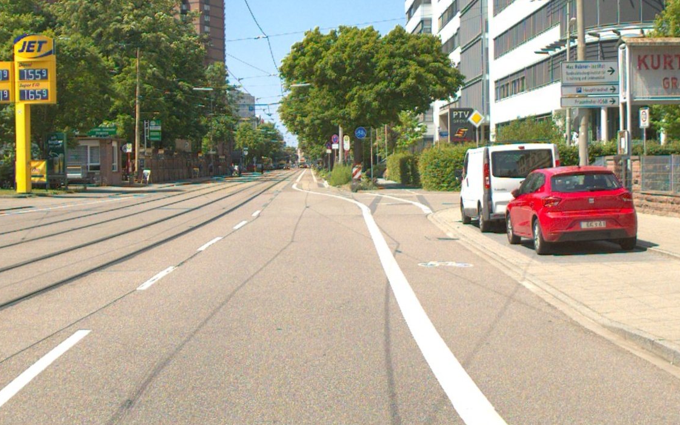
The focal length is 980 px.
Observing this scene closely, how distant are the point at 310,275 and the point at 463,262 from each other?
3.34m

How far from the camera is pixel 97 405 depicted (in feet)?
20.8

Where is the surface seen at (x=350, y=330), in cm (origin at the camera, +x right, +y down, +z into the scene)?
(10, 106, 931)

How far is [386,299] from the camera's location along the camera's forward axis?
38.0 ft

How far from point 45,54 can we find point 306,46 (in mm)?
15148

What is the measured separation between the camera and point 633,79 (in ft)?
93.1

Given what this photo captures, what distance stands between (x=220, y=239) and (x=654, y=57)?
1480 cm

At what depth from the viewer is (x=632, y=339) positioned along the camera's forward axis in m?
9.04

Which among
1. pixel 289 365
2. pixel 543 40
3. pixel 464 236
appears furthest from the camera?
pixel 543 40

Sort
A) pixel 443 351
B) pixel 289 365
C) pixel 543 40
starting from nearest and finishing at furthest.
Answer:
pixel 289 365 → pixel 443 351 → pixel 543 40

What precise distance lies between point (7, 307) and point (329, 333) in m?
4.00

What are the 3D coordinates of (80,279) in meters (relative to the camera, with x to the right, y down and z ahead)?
(-3.62, 0.89, 13.70)

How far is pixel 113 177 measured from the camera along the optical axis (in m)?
73.7

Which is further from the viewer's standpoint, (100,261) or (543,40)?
(543,40)

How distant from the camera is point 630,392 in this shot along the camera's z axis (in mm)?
6804

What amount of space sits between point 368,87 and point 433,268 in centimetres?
3916

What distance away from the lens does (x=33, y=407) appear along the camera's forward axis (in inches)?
248

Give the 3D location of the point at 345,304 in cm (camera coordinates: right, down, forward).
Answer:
(6, 98, 1106)

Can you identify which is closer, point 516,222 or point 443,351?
point 443,351

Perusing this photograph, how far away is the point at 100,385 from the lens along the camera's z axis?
273 inches

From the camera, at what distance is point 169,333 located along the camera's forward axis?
8823mm

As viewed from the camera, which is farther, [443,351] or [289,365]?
[443,351]

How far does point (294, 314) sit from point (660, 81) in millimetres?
21128
